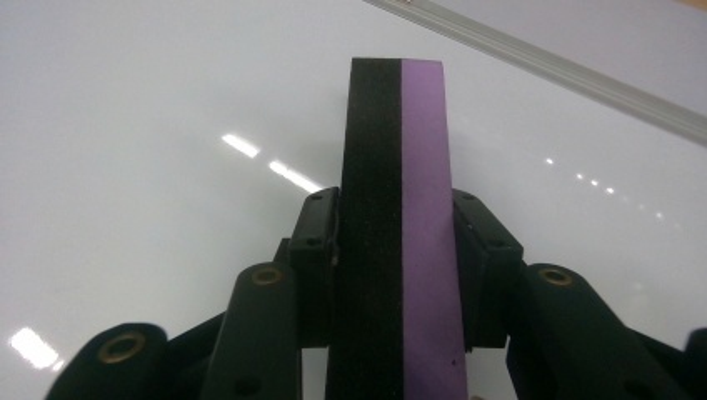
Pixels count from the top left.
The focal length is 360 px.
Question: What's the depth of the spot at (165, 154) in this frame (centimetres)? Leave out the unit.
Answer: 15.0

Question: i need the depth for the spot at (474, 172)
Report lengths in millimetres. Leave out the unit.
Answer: 152

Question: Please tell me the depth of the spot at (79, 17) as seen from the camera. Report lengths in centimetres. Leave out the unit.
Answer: 18.3

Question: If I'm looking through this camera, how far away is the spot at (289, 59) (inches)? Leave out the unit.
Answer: 6.9

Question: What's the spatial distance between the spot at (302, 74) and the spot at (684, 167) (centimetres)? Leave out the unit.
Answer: 17.5

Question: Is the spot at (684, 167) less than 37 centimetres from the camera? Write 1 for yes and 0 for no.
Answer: 1

